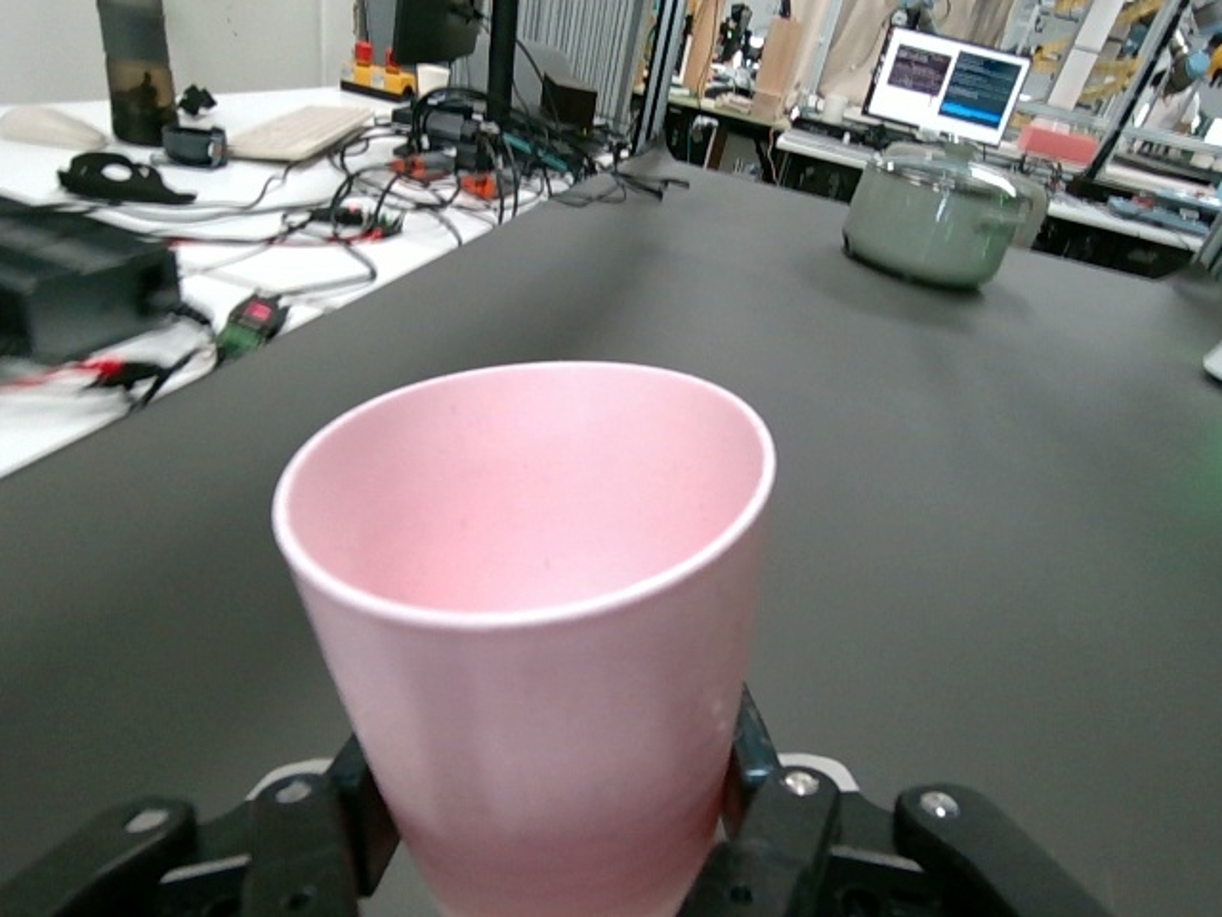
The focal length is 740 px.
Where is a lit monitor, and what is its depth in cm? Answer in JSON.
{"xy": [949, 86], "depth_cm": 271.5}
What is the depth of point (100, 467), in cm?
39.8
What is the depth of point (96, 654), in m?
0.300
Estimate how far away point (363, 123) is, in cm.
124.3
